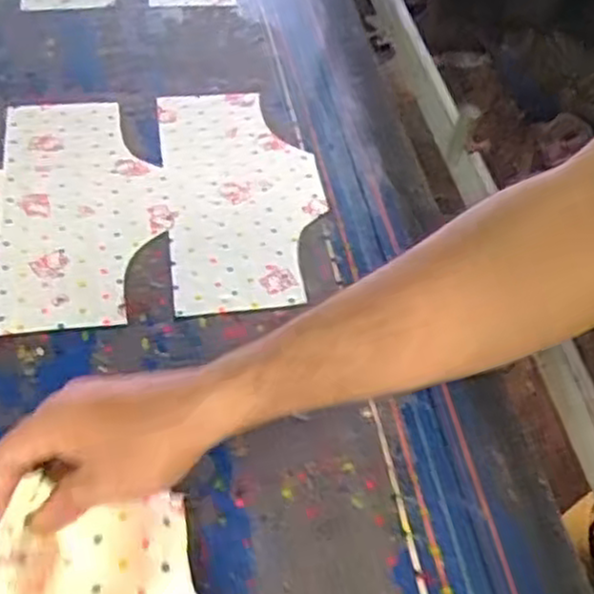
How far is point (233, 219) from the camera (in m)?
0.724
